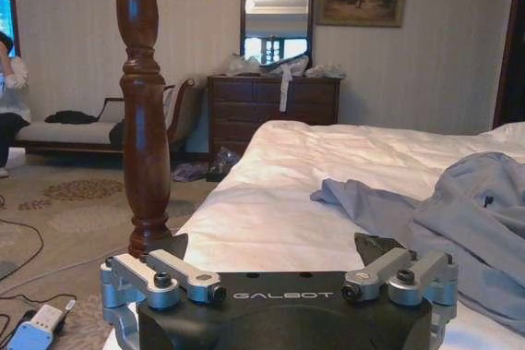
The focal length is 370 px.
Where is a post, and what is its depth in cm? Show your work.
Position in the image: (142, 97)
Edges: (123, 95), (162, 92)
Size in the image = √((162 − 123)² + (95 − 92)²) = 39 px
Actual size ≈ 7.7 cm
Depth = focal length × actual size ÷ size in the image = 370 × 7.7 ÷ 39 = 73.1 cm
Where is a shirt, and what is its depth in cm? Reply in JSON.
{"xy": [472, 218], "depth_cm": 39.7}
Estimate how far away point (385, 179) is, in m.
0.75
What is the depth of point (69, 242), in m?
1.87
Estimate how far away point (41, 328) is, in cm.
108.6
